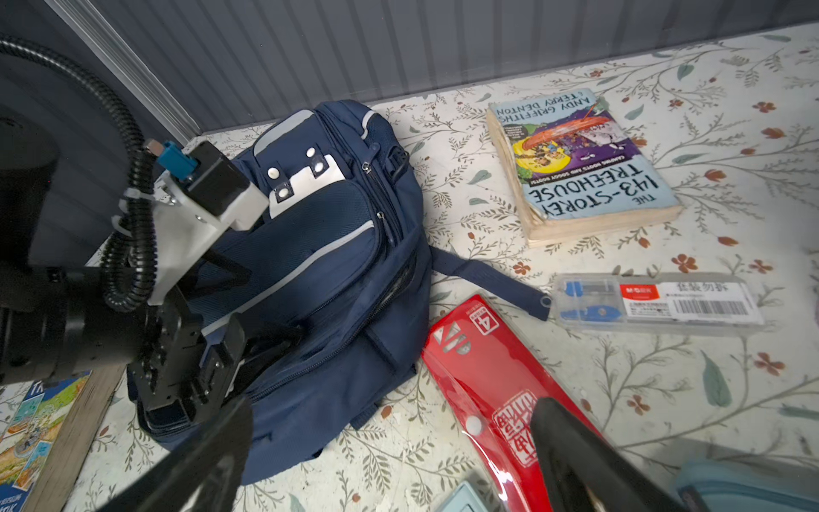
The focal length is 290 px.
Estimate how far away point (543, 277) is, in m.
0.274
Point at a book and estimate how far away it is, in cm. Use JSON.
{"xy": [587, 185], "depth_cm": 28.3}
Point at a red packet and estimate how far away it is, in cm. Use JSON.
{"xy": [493, 381], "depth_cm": 23.3}
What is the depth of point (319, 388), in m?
0.217
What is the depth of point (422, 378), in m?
0.257
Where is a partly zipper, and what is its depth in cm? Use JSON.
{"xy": [405, 276], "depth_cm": 26.3}
